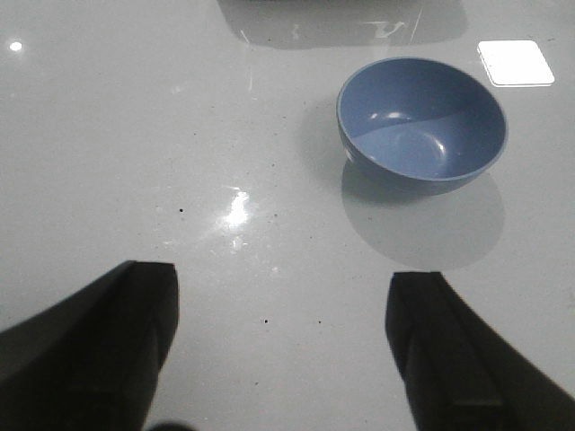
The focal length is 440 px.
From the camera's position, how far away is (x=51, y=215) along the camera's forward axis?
1.180 feet

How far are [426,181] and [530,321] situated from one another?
0.411ft

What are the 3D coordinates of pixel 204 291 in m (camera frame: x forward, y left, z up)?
(0.326, 0.062, -0.071)

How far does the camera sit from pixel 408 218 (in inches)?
14.42

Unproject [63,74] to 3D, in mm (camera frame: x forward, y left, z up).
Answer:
(452, 229, 123)

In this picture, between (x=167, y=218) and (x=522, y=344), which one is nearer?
(x=522, y=344)

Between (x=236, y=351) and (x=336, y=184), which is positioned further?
(x=336, y=184)

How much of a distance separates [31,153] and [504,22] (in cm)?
52.1

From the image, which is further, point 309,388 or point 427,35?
point 427,35

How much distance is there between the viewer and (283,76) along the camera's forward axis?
18.05 inches

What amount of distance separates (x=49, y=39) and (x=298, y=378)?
0.437 m

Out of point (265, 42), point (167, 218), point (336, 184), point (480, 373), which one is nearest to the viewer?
point (480, 373)

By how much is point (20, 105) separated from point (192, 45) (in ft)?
0.593

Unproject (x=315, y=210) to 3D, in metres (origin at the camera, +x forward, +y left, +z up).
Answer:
(0.368, -0.023, -0.013)

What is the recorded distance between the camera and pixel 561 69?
0.472 meters

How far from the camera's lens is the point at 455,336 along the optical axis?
0.278ft

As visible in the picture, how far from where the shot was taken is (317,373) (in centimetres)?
29.7

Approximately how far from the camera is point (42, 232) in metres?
0.351

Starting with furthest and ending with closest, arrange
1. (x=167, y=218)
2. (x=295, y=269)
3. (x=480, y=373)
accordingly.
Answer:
(x=167, y=218), (x=295, y=269), (x=480, y=373)

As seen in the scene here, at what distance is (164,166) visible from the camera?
0.390m

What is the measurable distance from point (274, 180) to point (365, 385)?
0.178m

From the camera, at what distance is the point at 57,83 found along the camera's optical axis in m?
0.445

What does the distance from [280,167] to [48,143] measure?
0.691ft
